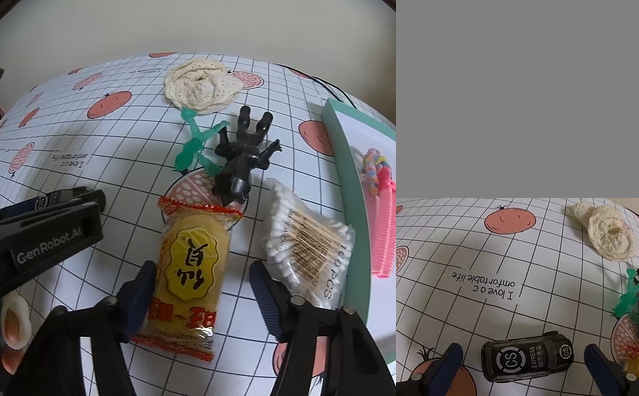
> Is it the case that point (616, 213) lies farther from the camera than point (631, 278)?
yes
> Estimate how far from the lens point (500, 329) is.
12.9 cm
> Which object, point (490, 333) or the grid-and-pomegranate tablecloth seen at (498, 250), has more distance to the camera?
the grid-and-pomegranate tablecloth seen at (498, 250)
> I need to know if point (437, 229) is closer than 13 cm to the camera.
no
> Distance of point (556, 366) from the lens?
9.6 cm
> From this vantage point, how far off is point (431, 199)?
22.3 cm
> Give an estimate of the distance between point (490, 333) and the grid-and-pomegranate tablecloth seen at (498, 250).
9.2 cm
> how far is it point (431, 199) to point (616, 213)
32.5 cm
